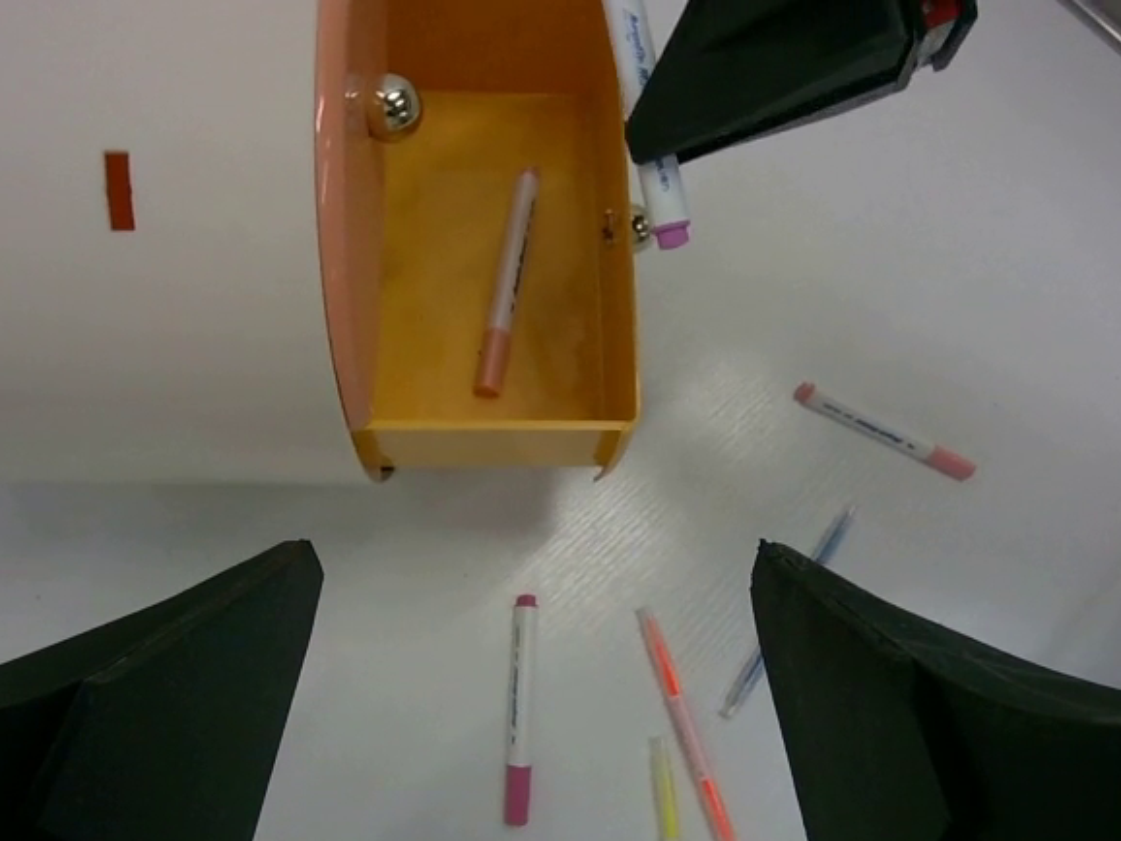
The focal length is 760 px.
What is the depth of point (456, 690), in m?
0.42
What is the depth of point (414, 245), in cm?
37.6
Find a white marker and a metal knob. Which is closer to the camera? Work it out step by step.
White marker: at (935, 456), depth ≈ 48.6 cm
Metal knob: at (392, 115), depth ≈ 26.5 cm
Comparison: 26.5 < 48.6
Closer: metal knob
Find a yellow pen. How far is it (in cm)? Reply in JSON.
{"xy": [660, 764], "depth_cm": 42.4}
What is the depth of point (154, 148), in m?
0.22
